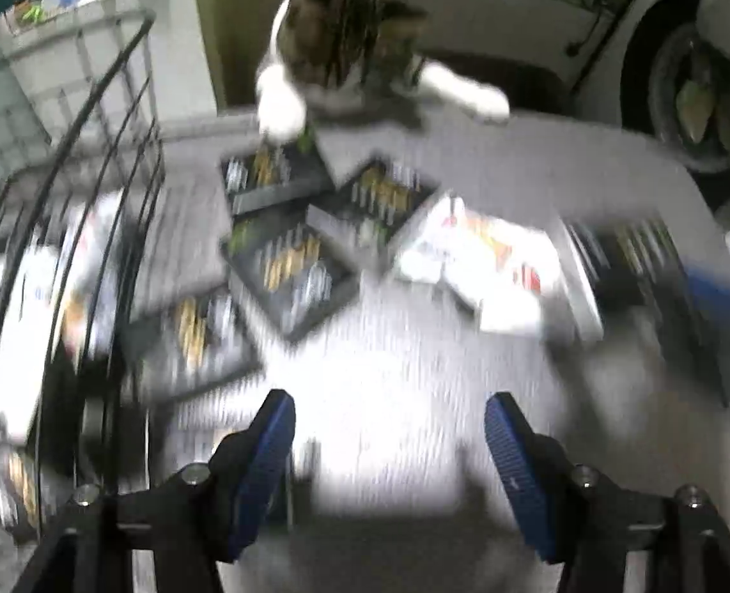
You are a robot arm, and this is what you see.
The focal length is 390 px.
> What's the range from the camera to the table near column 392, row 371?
The table near column 392, row 371 sits about 19.2 cm away.
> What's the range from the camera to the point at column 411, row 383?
The point at column 411, row 383 sits about 19.1 cm away.
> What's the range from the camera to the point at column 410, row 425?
The point at column 410, row 425 sits about 18.2 cm away.
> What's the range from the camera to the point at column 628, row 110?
The point at column 628, row 110 sits about 61.3 cm away.
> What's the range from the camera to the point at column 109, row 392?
The point at column 109, row 392 sits about 16.4 cm away.
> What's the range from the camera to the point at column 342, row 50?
The point at column 342, row 50 sits about 21.6 cm away.
